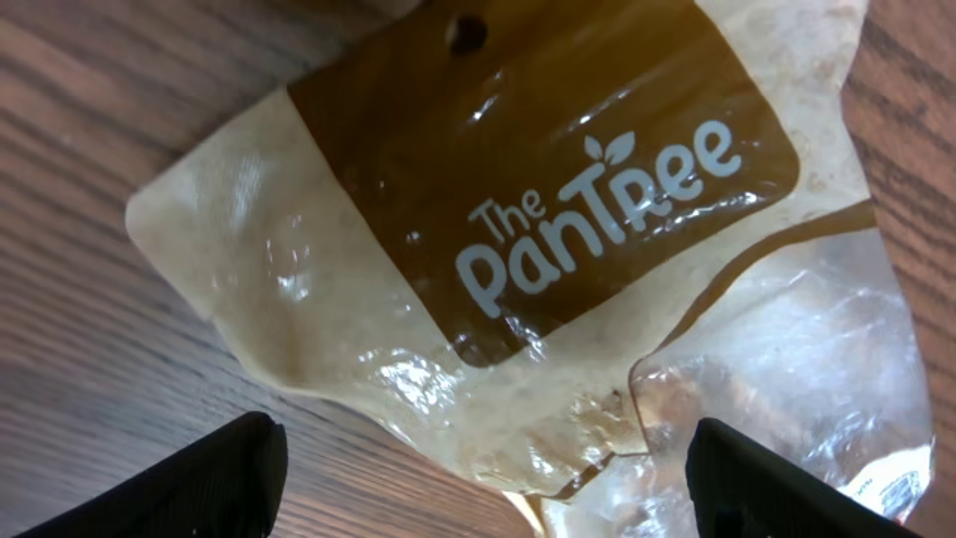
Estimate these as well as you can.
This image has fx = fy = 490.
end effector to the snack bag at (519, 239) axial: 1.0 centimeters
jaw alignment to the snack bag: Right: 0.8 centimeters, up: 3.9 centimeters
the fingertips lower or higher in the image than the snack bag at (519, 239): Lower
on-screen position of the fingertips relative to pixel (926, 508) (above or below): Above
